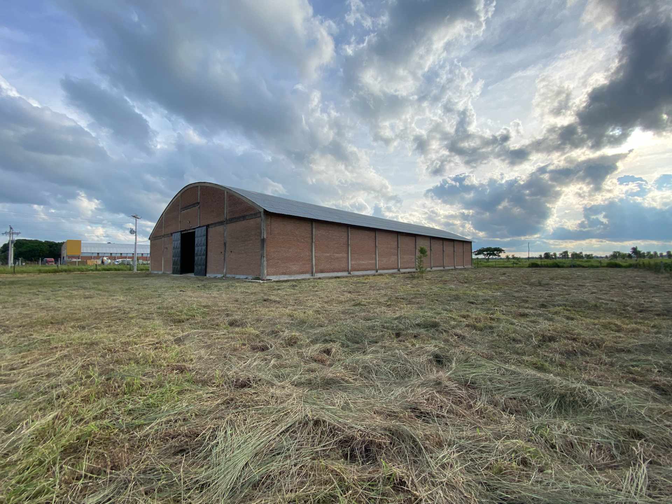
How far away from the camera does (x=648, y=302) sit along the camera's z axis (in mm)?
7836

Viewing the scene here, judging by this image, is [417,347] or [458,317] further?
[458,317]

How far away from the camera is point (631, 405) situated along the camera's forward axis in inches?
95.0

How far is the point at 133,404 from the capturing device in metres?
2.41

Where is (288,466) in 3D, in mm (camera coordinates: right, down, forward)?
(-295, 1330, 1710)

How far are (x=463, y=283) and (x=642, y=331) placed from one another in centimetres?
993

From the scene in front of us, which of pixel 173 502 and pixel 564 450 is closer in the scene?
pixel 173 502

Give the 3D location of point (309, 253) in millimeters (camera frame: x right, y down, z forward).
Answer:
(-1764, 82, 18359)

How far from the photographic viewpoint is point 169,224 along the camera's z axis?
25.9m

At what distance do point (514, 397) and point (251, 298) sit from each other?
8.10 m

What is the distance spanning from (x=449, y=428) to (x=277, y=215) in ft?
51.8

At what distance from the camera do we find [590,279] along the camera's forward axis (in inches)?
704

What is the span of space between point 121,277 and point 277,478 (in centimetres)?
2491

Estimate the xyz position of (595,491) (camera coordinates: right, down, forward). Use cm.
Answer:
(142, 131, 151)

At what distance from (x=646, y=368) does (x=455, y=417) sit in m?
2.88

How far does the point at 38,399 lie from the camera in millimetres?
2436

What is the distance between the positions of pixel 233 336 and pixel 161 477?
10.2 feet

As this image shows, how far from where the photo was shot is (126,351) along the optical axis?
3748 mm

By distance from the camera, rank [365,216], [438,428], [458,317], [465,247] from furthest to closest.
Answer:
[465,247] → [365,216] → [458,317] → [438,428]

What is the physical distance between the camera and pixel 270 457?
5.89 feet

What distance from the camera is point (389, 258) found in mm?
25016

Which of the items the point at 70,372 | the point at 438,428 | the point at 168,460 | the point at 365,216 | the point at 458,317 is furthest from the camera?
the point at 365,216

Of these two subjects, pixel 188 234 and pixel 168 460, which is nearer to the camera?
pixel 168 460
